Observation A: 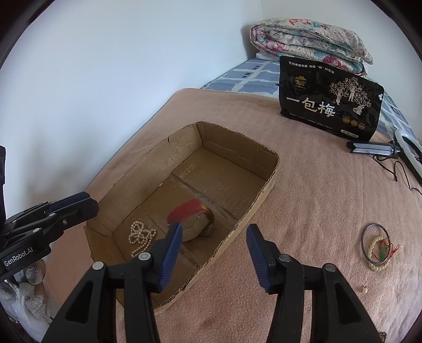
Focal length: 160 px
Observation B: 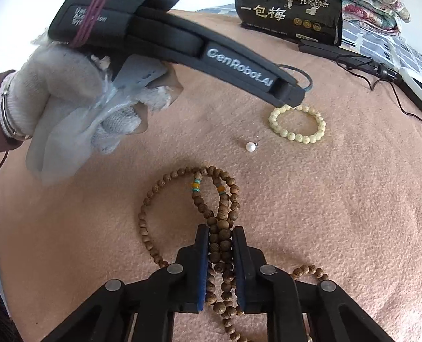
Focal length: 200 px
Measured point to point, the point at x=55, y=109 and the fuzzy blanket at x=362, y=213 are 24.1 cm apart.
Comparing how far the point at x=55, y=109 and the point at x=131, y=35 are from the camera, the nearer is the point at x=131, y=35.
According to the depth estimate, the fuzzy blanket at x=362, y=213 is 13.1 cm from the camera.
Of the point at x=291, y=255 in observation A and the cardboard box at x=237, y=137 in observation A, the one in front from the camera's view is the point at x=291, y=255 in observation A.
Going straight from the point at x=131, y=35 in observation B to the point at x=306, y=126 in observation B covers 18.1 cm.
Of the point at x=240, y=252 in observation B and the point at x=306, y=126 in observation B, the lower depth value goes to the point at x=240, y=252 in observation B.
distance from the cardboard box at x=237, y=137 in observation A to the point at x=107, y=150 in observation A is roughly 34.7 cm
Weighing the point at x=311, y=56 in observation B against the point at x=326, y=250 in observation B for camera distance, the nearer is the point at x=326, y=250 in observation B.
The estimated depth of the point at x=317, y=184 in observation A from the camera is 22.5 cm.
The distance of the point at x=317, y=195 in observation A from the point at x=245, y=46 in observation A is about 99.9 cm.
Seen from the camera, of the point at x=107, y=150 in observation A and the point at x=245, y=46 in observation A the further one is the point at x=245, y=46 in observation A.
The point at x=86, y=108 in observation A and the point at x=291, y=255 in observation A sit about 49.2 cm from each other.
